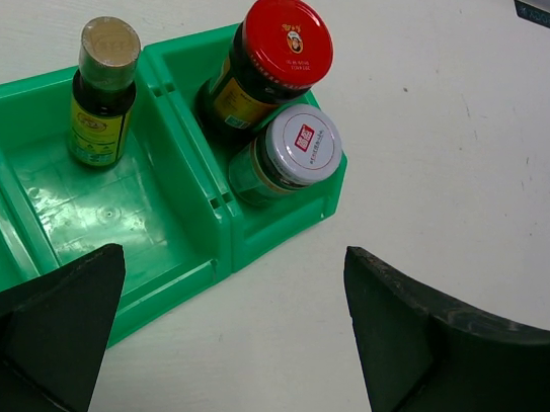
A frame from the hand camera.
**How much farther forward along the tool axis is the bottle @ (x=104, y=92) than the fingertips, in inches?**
4.0 inches.

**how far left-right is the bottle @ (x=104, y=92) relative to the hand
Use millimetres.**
Left 72 millimetres.

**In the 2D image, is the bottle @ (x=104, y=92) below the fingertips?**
No.

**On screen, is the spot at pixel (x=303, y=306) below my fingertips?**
Yes.

